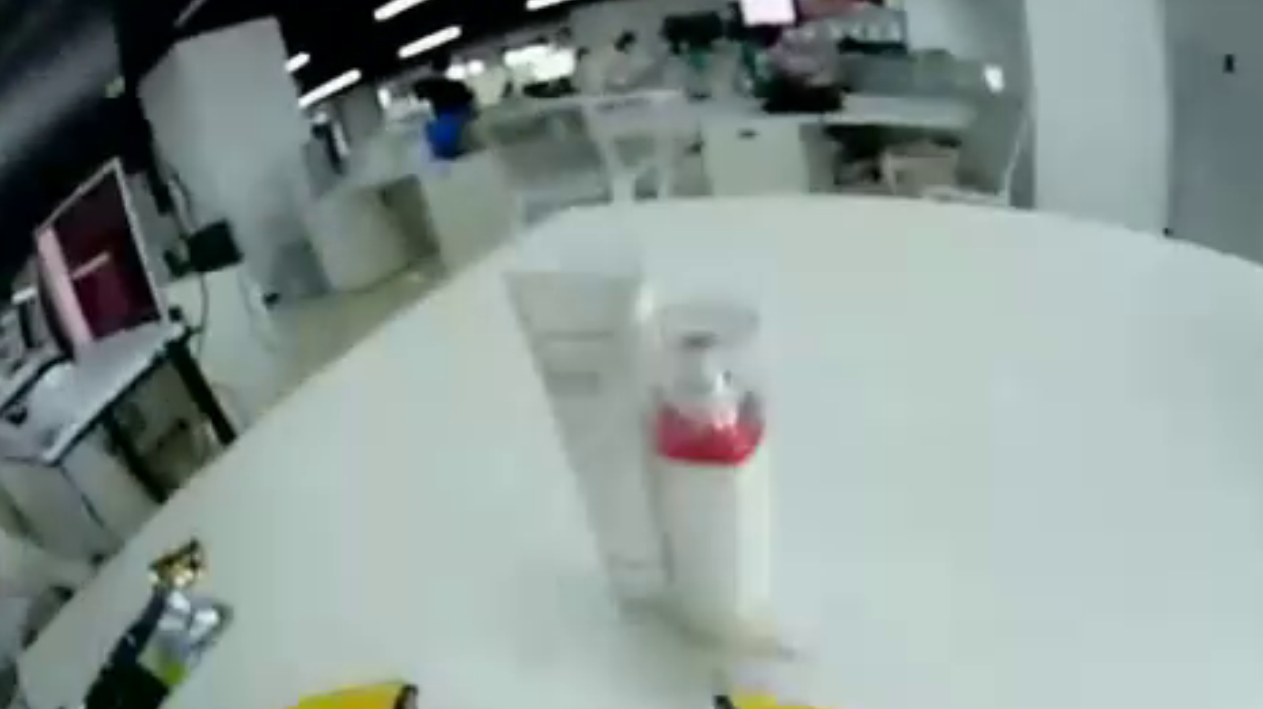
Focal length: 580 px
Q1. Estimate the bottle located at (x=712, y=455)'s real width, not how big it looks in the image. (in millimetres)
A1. 45 mm

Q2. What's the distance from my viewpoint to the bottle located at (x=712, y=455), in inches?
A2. 8.1 in

